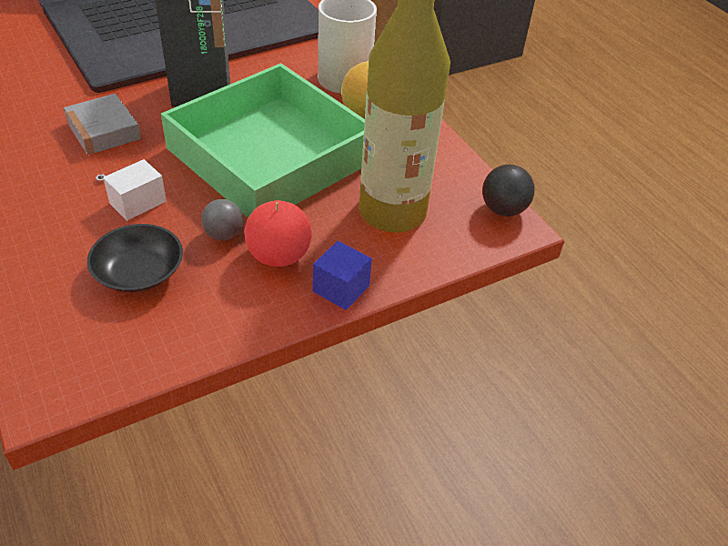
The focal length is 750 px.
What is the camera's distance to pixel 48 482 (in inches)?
59.25

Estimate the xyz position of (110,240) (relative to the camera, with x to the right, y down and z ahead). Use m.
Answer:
(-0.254, -0.032, 0.749)

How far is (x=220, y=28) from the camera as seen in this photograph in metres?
0.87

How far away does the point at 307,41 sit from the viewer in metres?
1.07

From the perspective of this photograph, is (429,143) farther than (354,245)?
No

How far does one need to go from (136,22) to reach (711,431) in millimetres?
1447

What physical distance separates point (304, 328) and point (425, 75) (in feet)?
0.85

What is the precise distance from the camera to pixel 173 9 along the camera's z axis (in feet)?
2.78

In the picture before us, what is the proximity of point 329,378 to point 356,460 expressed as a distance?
21.7 cm

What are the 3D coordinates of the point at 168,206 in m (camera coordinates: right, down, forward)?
(-0.213, -0.073, 0.815)

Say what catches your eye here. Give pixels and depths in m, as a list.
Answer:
- block [341,275]: 0.702 m
- tray [267,138]: 0.902 m
- mug [343,38]: 0.926 m
- ball [222,219]: 0.752 m

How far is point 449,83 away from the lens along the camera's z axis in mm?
2602

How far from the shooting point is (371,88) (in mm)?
701

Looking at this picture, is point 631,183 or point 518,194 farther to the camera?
point 631,183

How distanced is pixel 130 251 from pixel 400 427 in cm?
100.4

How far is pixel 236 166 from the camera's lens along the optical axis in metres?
0.86

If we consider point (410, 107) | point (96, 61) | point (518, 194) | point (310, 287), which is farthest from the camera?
point (96, 61)

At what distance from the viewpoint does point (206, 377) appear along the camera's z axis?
666mm
